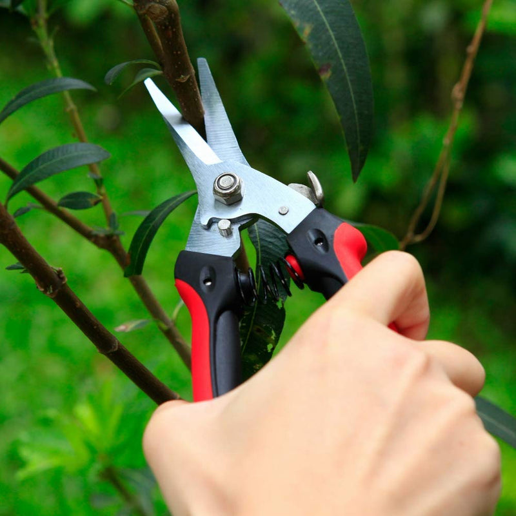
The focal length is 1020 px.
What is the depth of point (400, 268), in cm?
35.3
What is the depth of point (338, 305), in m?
0.346
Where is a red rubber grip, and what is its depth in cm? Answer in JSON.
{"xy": [198, 341], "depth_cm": 39.4}
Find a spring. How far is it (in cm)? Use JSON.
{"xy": [267, 282], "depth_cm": 42.2}
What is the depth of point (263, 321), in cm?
43.2
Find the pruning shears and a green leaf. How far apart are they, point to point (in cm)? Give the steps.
Pruning shears: pixel (222, 239), depth ≈ 42.1 cm
Green leaf: pixel (262, 313), depth ≈ 43.3 cm
Gap across the image ≈ 3.5 cm
Depth gap = 43.3 - 42.1 = 1.2 cm
Total distance = √(gap across the image² + depth gap²) = √(3.5² + 1.2²) = 3.7 cm
